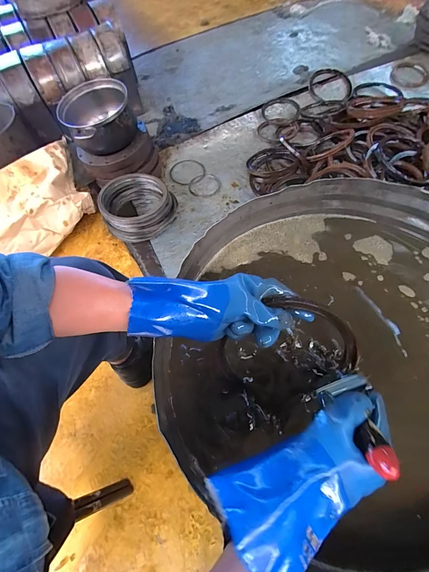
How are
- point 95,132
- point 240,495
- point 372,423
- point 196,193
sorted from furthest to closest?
1. point 196,193
2. point 95,132
3. point 372,423
4. point 240,495

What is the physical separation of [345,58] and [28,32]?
4.881ft

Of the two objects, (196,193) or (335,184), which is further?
(196,193)

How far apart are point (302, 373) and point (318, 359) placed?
0.111ft

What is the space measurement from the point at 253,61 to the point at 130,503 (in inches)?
72.34

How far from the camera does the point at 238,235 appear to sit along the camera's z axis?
57.7 centimetres

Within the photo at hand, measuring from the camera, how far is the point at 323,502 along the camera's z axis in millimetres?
266

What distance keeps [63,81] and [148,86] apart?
0.422 meters

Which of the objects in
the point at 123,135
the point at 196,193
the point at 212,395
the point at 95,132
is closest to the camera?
the point at 212,395

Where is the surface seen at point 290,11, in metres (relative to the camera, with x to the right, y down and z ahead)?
(0.452, -1.635, 1.756)

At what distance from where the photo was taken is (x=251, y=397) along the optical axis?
1.482ft

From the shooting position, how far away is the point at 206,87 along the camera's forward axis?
1.365m

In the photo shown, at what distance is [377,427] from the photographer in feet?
1.014

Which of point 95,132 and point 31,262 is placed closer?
point 31,262

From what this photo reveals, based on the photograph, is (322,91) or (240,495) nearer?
(240,495)

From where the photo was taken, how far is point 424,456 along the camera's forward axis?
1.295 ft

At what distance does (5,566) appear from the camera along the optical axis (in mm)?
196

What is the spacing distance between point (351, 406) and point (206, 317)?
18.6 cm

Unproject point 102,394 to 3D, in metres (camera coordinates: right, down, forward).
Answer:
(-0.286, 0.279, 0.756)

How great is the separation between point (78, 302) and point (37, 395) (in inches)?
6.58

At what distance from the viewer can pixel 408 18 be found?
1648 mm

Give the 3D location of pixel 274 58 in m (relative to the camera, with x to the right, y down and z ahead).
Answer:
(0.304, -1.158, 1.499)

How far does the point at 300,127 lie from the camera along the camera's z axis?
3.765ft
